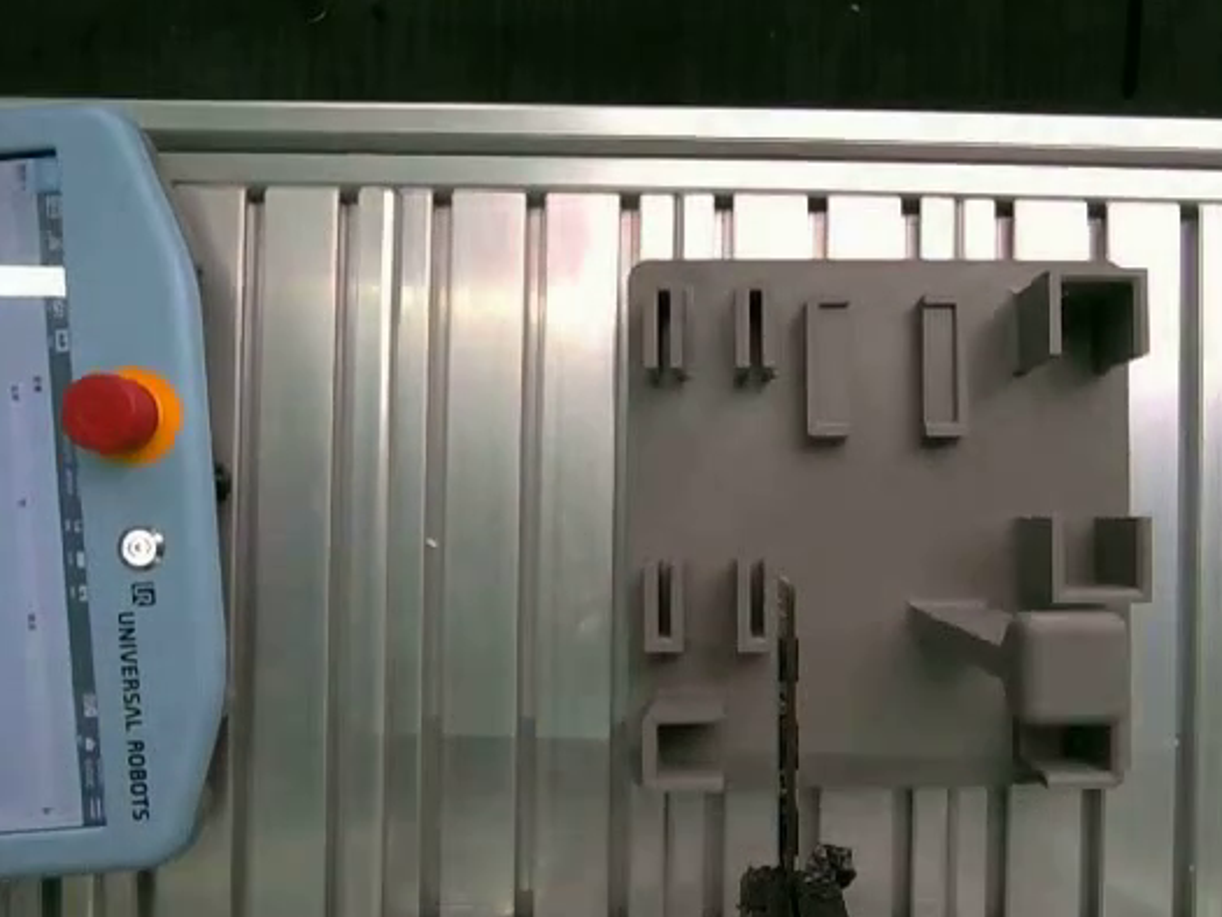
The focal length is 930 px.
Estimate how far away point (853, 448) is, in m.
0.378
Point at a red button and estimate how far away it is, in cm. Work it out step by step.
Pixel: (110, 415)
Opposite edges: (110, 373), (110, 455)
Span in pixels = 455 - 373 = 82 px
Actual span ≈ 2.9 cm
Depth = focal length * actual span / span in pixels = 930 * 2.9 / 82 = 32.9 cm
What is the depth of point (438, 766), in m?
0.384
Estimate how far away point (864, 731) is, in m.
0.379
